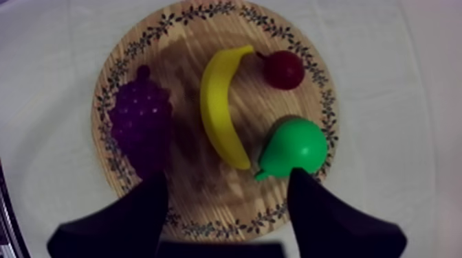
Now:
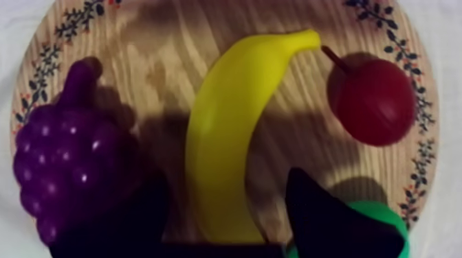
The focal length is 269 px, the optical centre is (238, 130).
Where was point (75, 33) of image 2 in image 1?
[136, 54]
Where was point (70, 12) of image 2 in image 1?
[132, 43]
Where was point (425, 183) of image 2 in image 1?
[333, 115]
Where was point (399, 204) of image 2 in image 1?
[319, 127]
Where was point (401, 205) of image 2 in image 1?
[321, 129]
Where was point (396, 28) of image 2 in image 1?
[293, 37]
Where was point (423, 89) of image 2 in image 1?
[315, 64]
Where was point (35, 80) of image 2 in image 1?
[111, 77]
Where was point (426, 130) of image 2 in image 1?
[323, 85]
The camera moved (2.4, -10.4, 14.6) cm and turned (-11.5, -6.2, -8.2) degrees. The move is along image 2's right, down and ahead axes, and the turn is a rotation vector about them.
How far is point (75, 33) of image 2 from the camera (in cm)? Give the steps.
Same point in image 1: (136, 54)
Lens distortion: too large to triangulate
Depth by eye: about 12.8 cm
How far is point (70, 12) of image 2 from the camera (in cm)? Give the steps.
Same point in image 1: (132, 43)
Lens distortion: too large to triangulate
Depth by eye: about 12.4 cm
